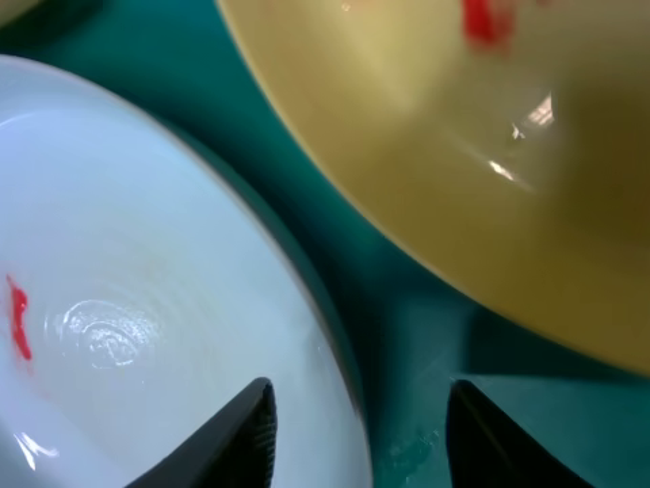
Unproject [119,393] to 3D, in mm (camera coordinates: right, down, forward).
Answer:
(-66, 49, 147)

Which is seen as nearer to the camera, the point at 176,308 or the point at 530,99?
the point at 530,99

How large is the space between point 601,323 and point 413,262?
0.040 m

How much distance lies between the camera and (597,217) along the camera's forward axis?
0.264 feet

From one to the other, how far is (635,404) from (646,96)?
6.2cm

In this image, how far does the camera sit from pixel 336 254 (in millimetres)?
104

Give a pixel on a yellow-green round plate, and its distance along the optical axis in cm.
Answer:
[580, 161], 7.9 cm

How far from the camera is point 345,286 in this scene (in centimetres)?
10.6

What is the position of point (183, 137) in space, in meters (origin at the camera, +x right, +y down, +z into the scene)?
(-0.034, -0.025, 0.108)

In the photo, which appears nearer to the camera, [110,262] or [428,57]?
[428,57]

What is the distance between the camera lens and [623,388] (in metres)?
0.087

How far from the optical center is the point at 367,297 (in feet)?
0.344

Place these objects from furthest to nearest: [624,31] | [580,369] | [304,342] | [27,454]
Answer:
1. [27,454]
2. [304,342]
3. [580,369]
4. [624,31]

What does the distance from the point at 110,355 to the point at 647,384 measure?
0.146m

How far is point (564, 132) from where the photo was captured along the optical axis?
78 millimetres

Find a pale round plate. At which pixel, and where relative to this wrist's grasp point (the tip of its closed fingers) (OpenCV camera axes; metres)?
[133, 271], offset (-0.061, -0.027, 0.033)

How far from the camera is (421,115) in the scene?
87 millimetres

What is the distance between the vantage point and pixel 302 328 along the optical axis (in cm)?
10.9

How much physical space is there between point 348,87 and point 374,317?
5.3 centimetres

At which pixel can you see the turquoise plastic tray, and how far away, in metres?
(402, 338), 0.104 metres
